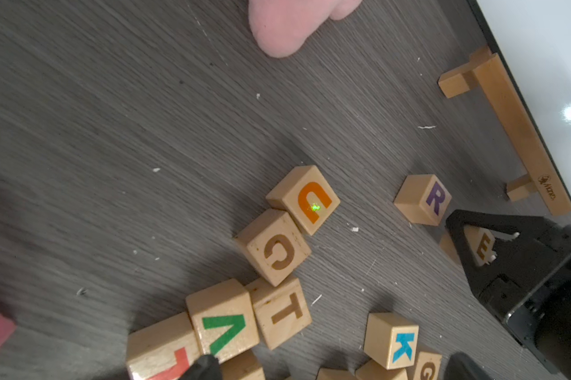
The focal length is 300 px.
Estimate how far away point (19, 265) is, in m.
0.13
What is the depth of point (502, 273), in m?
0.18
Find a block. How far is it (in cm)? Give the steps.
Position in the image: (273, 244)
Endpoints: (252, 264), (296, 227)
Span in the image = √((296 - 252)² + (264 - 227)²) = 57 px
Actual span ≈ 3.1 cm
Distance = focal length × actual span / span in the image = 300 × 3.1 / 57 = 16.3 cm
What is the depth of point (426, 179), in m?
0.24
